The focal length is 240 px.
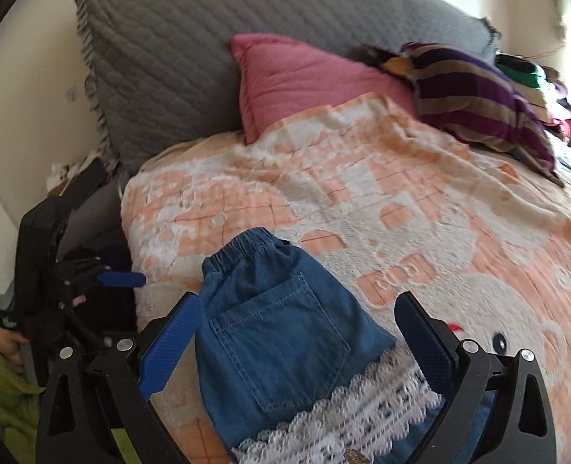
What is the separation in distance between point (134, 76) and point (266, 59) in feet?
1.12

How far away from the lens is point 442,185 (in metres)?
0.38

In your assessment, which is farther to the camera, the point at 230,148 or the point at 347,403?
the point at 230,148

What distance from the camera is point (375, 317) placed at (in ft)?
0.77

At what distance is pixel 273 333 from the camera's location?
0.21m

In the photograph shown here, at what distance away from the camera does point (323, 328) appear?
217 millimetres

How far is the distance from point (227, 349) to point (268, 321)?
0.05 m

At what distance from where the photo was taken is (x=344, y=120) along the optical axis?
46.2cm

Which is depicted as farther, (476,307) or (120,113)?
(120,113)

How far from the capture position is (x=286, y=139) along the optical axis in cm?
46.0

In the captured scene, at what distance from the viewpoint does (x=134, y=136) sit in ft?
1.69

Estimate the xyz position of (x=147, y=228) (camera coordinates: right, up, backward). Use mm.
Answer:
(-220, 4, -338)

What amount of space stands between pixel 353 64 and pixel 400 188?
1.322 ft

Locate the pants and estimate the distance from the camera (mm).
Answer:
(281, 331), 209 mm

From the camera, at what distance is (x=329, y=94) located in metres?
0.48

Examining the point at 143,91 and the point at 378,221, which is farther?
the point at 143,91

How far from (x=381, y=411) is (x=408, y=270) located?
0.18 m

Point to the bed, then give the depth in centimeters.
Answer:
(412, 199), 35.8 centimeters

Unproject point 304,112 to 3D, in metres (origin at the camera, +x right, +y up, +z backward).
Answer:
(0.038, 0.252, -0.461)
